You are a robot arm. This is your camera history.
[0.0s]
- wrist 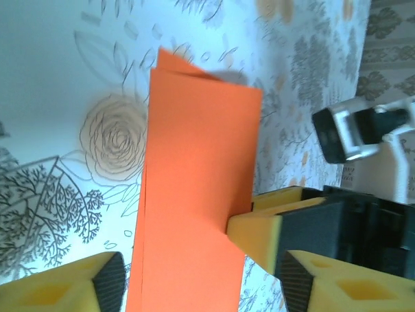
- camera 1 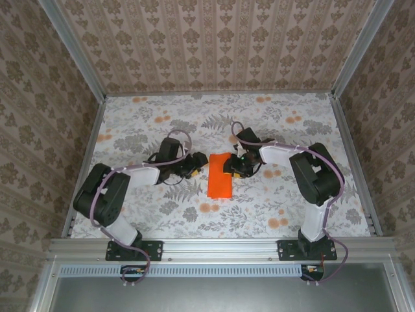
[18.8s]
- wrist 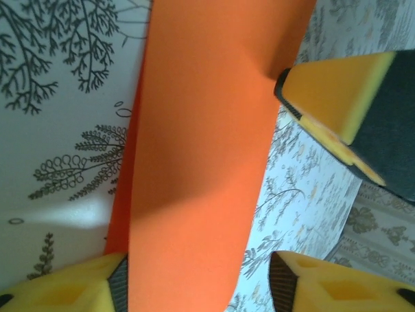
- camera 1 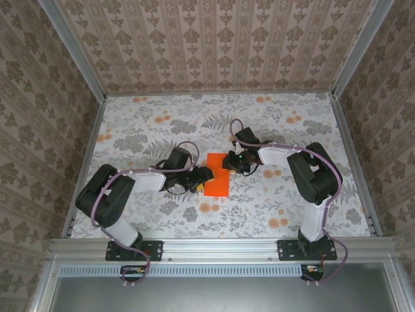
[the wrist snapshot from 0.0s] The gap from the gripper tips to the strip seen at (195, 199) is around 6.9 cm.
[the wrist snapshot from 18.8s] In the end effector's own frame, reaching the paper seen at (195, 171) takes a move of 0.3 cm to the left, 2.1 cm up and 3.0 cm forward.
